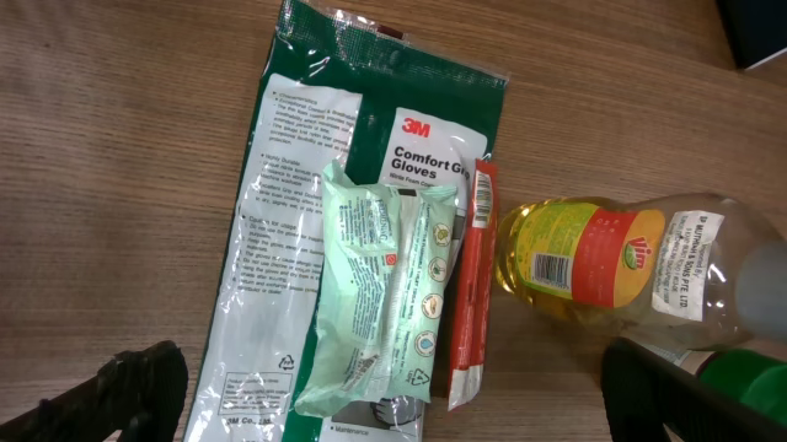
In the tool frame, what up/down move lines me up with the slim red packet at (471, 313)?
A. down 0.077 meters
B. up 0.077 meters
A
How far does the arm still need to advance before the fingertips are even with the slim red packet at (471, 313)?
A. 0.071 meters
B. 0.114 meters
B
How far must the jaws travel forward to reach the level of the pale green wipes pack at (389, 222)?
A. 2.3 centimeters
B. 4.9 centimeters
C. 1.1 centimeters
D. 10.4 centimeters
D
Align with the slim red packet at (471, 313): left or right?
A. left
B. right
B
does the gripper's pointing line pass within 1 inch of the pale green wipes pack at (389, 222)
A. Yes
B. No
A
